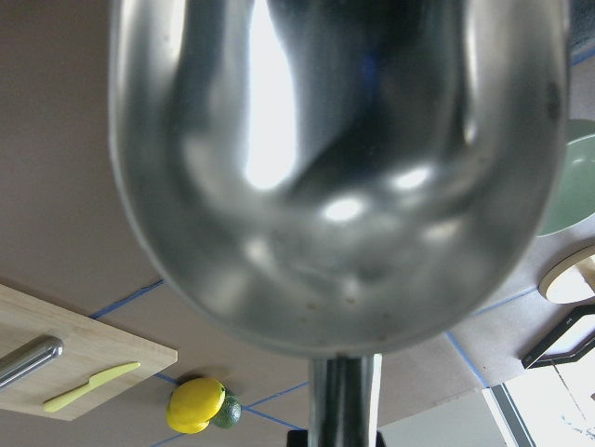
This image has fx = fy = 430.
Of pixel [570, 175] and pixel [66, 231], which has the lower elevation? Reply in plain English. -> The one that's lower is pixel [66, 231].
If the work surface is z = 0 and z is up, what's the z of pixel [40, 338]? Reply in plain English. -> Relative to the work surface, the height of pixel [40, 338] is 16 millimeters.
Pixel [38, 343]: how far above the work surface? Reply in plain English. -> Measured up from the work surface, pixel [38, 343] is at 20 millimeters.
